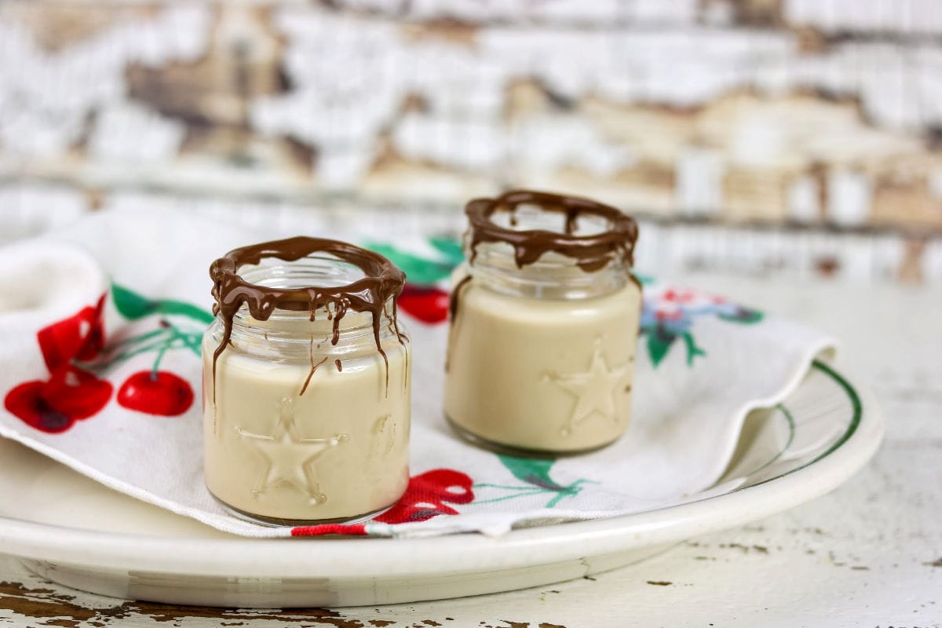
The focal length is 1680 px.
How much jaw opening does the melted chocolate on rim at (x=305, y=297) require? 51 mm
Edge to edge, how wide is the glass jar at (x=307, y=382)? 55 mm
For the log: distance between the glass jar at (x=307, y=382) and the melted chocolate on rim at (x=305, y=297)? 23 mm
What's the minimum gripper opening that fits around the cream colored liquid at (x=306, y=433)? 55 mm
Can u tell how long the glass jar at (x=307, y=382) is 77 mm
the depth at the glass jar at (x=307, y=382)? 443 mm
